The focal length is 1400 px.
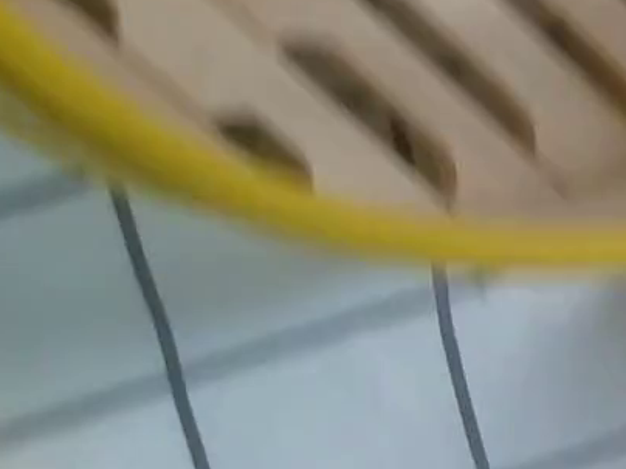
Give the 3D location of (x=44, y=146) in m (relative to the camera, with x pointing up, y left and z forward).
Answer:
(0.014, 0.040, 0.209)

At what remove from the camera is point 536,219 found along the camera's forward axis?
0.680 ft

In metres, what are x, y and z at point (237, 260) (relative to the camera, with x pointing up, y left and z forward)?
(-0.004, 0.012, 0.227)

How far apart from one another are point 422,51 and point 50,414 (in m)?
0.079

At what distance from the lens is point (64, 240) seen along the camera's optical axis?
21.6 centimetres

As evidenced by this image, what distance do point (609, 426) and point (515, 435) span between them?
18mm

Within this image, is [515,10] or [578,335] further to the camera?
[578,335]

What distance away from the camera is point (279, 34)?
198 millimetres

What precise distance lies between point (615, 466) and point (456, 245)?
0.102 m

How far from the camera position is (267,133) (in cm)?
19.8

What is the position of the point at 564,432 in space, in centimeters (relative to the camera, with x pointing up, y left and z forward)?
(-3.5, -4.4, 25.4)

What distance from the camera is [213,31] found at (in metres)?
0.193

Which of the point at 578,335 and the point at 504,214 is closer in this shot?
the point at 504,214

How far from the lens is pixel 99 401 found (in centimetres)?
22.1

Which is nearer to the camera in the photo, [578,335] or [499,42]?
[499,42]

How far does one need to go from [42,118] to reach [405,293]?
0.095m

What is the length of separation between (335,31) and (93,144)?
0.166 feet

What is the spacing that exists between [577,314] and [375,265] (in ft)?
0.129

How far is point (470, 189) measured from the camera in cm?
21.1

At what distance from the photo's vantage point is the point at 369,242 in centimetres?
16.7

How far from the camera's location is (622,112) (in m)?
0.223
